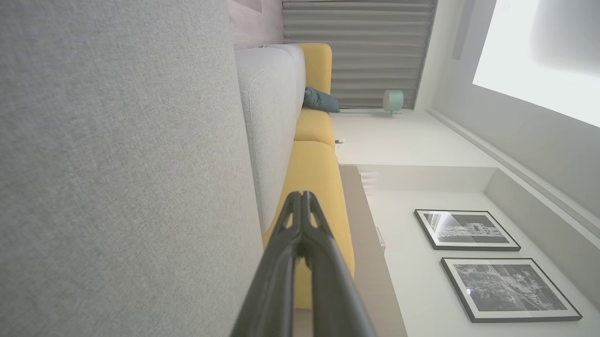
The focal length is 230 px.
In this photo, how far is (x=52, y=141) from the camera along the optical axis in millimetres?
107

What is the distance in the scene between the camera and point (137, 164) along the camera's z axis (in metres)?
0.158

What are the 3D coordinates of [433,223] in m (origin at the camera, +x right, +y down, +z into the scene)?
(1.052, 0.363, 1.786)

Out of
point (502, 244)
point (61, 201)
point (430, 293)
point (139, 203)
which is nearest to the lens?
point (61, 201)

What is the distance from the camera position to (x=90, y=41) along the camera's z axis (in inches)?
4.82

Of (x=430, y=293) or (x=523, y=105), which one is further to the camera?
(x=523, y=105)

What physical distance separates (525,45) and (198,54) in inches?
116.98

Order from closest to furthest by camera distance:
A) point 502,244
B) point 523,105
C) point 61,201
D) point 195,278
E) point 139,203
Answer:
point 61,201 < point 139,203 < point 195,278 < point 502,244 < point 523,105

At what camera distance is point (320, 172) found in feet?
4.374

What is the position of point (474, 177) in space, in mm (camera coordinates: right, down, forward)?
(1622, -2, 2086)

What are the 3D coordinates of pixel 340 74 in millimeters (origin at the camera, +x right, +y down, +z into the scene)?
(611, -1566, 3458)

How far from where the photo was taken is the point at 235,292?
1.113ft

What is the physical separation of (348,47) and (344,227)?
313.5 centimetres

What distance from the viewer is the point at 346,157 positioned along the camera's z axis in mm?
2186

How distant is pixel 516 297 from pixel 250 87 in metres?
1.762

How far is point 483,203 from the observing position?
2038 millimetres

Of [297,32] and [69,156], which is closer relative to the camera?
[69,156]

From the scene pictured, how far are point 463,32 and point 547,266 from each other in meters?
2.882

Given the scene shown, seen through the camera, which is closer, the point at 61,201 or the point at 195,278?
the point at 61,201

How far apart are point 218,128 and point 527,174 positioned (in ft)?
8.307

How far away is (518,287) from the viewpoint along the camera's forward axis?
129.4cm

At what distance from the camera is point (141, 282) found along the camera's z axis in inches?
6.50

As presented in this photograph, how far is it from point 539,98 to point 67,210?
2.839 meters
